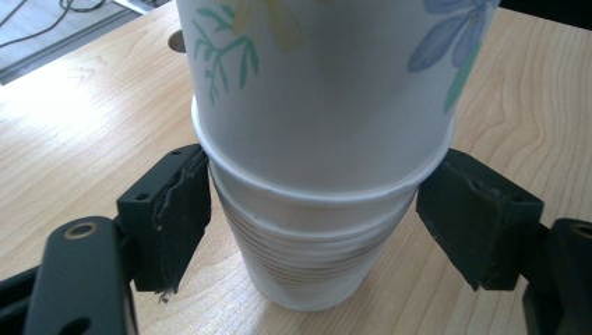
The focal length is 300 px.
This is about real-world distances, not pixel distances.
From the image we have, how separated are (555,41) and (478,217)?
350mm

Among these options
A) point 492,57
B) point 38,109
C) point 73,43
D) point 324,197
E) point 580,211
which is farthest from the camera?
point 73,43

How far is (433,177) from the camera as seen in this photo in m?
0.091

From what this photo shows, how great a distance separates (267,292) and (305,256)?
0.082 m

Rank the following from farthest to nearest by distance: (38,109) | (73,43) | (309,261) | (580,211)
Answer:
(73,43), (38,109), (580,211), (309,261)

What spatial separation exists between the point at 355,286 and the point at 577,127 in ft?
0.753

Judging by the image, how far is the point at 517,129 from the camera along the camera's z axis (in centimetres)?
23.6

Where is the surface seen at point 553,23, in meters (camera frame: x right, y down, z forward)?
(0.281, -0.158, 0.329)

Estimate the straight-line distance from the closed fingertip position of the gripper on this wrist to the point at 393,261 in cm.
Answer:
9.4

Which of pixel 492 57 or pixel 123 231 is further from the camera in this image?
pixel 492 57

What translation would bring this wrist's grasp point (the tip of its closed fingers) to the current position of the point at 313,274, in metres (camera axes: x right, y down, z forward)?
(-0.005, 0.031, -0.018)

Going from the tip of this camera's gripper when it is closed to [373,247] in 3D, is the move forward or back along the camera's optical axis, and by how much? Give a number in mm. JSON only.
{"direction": "back", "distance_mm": 23}

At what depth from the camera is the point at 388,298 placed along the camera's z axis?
0.535ft

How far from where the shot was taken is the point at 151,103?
0.253m

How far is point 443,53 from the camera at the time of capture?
0.154 ft

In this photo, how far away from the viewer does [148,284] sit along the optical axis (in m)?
0.077

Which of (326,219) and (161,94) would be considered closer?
(326,219)

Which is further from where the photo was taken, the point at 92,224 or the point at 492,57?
the point at 492,57

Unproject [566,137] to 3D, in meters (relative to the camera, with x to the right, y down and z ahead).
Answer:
(0.207, -0.023, 0.230)

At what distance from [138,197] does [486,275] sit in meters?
0.089

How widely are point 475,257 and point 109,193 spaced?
21.2 cm

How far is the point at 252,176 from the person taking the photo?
6.5 centimetres

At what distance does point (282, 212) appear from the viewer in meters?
0.069

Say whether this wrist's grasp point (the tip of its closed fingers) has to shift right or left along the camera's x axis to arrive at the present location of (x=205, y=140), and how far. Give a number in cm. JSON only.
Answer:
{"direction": "left", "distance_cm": 3.1}

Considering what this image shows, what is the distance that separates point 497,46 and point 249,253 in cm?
33.4

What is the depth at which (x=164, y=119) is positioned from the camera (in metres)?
0.243

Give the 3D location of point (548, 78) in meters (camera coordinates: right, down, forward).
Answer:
(0.229, -0.081, 0.273)
